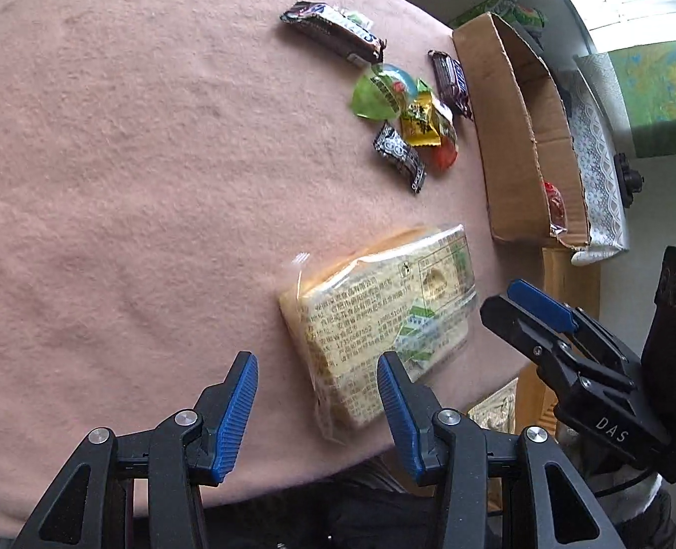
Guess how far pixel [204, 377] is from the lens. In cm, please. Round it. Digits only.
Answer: 13
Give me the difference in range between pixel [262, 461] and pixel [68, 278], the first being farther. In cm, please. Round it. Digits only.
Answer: 5
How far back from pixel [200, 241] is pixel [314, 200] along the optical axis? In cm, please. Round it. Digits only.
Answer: 3
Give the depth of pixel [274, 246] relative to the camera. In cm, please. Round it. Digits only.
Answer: 15
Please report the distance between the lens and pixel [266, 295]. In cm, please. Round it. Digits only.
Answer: 15
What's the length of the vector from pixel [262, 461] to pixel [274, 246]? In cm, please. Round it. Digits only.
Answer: 12
